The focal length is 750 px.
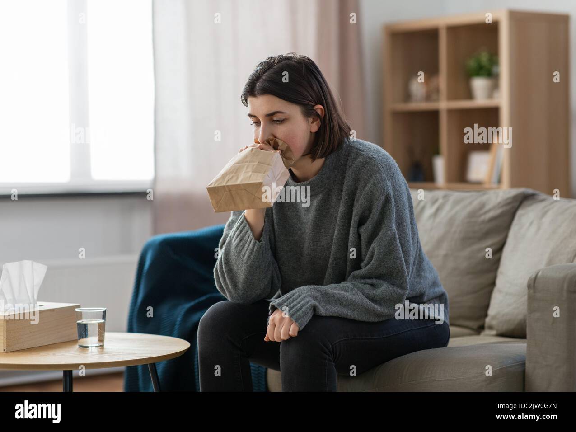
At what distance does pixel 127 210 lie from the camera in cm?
326

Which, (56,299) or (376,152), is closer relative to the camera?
(376,152)

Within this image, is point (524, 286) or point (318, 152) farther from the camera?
point (524, 286)

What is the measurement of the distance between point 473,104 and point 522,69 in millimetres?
266

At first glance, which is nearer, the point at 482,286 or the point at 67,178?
the point at 482,286

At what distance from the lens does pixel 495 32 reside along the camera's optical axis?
11.9 ft

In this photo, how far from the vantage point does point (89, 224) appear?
318 centimetres

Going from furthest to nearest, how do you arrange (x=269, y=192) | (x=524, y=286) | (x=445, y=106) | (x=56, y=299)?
(x=445, y=106)
(x=56, y=299)
(x=524, y=286)
(x=269, y=192)

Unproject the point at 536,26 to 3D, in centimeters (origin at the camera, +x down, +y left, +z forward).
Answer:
(-80, -106, 320)

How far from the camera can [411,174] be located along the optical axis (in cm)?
378

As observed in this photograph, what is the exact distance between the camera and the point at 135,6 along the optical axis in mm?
3213

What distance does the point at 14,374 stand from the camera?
9.83 feet

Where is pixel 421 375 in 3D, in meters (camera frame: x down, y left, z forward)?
(0.35, -0.30, 1.67)

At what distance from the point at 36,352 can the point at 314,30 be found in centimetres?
232

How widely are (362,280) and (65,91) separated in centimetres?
193

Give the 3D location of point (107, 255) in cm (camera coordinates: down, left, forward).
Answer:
(17, 77, 322)

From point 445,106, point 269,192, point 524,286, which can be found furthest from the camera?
point 445,106

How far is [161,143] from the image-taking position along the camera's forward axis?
10.4 ft

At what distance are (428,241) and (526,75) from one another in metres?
1.24

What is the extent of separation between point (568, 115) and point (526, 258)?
1443mm

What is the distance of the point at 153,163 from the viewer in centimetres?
316

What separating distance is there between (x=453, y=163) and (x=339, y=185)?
1.96 meters

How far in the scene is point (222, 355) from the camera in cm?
165
